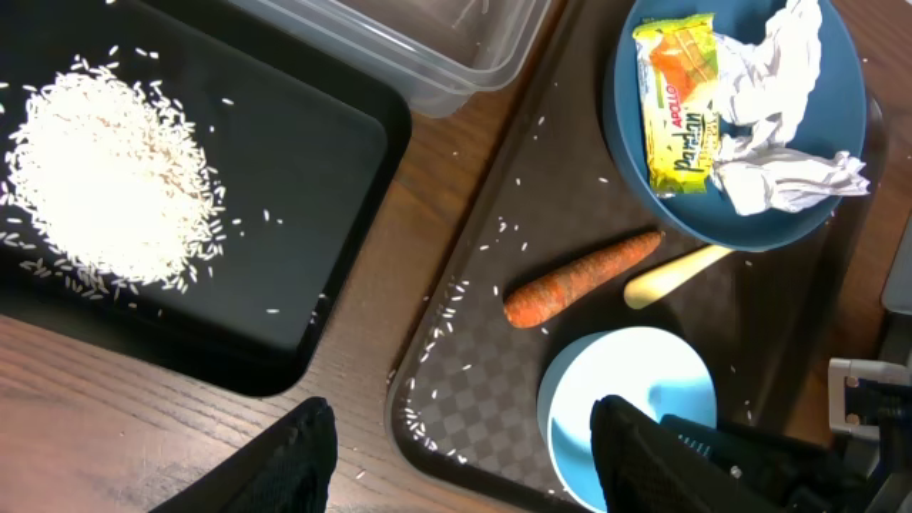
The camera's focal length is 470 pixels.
- If the arm reached for the image centre instead of the white tissue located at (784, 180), which way would it be off from the white tissue, right or left?
- left
- Pulling the white tissue to centre it in the picture: is the leading edge its left or right side?
- left
